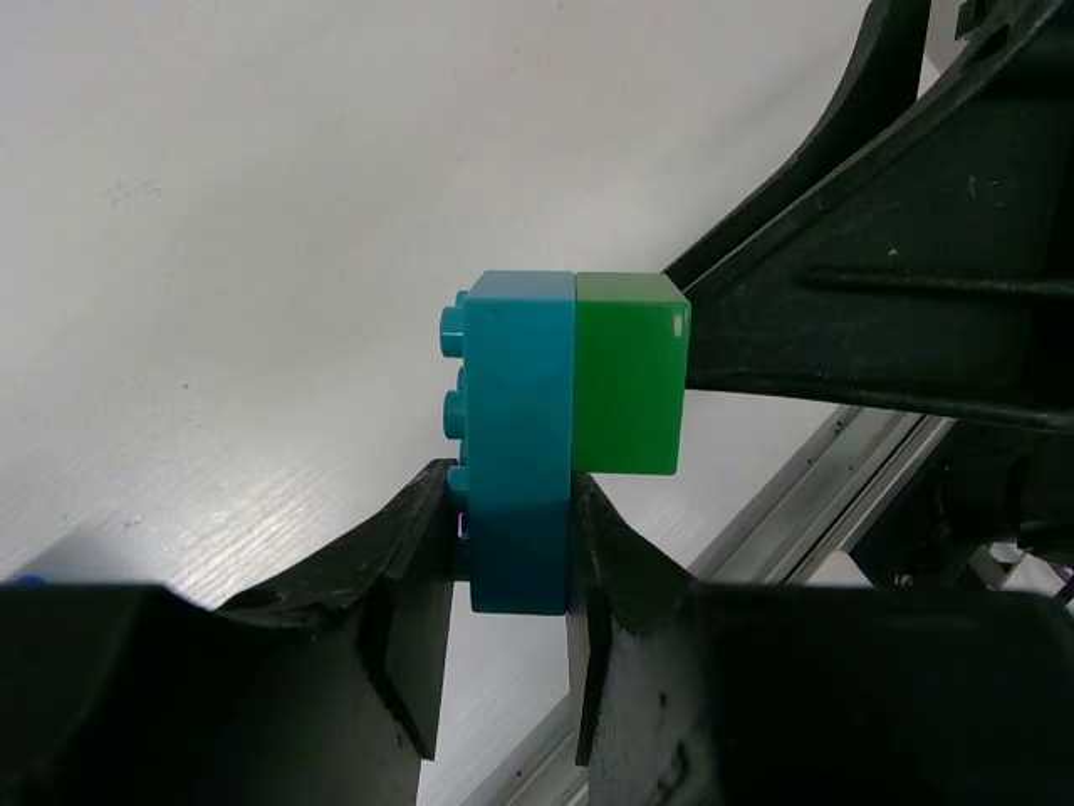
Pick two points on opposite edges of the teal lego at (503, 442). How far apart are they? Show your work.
Real span ≈ 2.0 cm
Edge pixels: (460, 442), (571, 442)
Span in the image = 571 - 460 = 111 px
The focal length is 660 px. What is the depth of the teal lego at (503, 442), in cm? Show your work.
Depth = focal length * real span / span in the image = 660 * 2.0 / 111 = 11.9 cm
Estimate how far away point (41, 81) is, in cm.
36.0
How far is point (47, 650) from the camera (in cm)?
3.1
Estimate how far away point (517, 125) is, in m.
0.431
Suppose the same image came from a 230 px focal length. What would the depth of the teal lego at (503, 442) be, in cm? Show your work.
Depth = focal length * real span / span in the image = 230 * 2.0 / 111 = 4.1 cm
